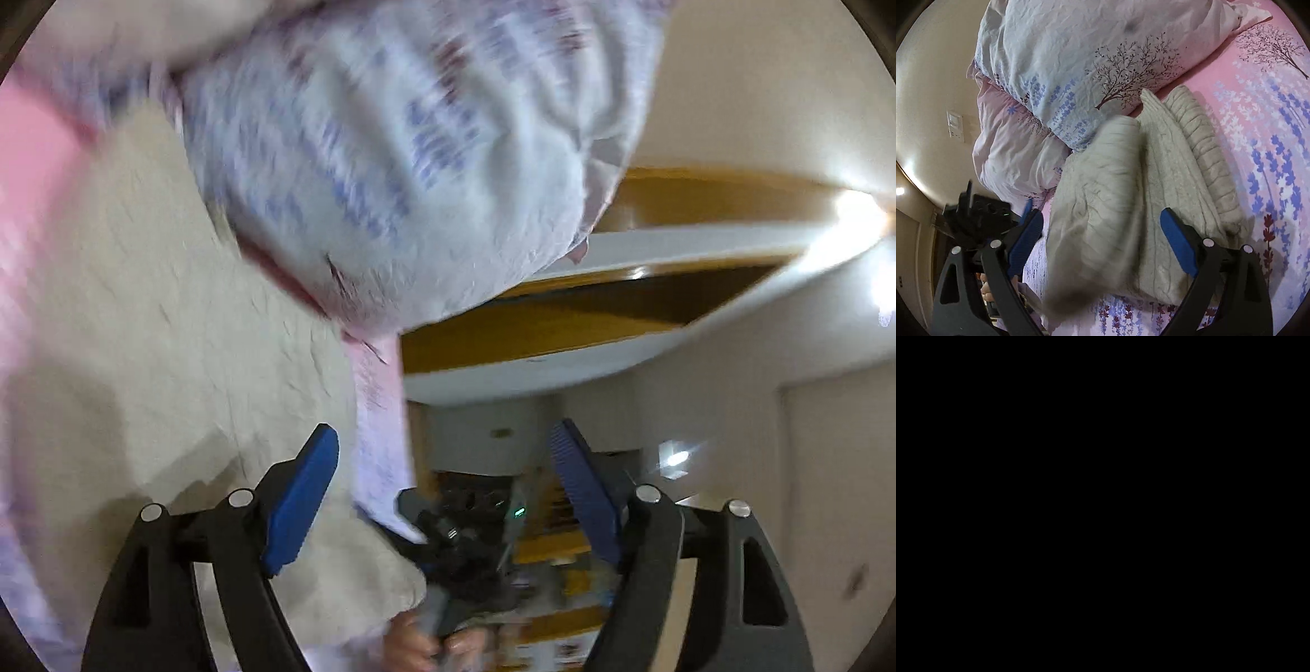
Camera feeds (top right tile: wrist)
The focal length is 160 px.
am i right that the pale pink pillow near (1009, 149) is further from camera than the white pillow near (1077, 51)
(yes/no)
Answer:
yes
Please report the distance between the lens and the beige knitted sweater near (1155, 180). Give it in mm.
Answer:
~134 mm
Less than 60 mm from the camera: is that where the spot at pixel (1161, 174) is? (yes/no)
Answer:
no
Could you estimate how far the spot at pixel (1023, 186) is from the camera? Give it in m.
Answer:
~0.416 m
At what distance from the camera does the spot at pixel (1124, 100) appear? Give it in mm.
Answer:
~203 mm
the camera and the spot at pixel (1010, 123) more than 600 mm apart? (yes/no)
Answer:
no
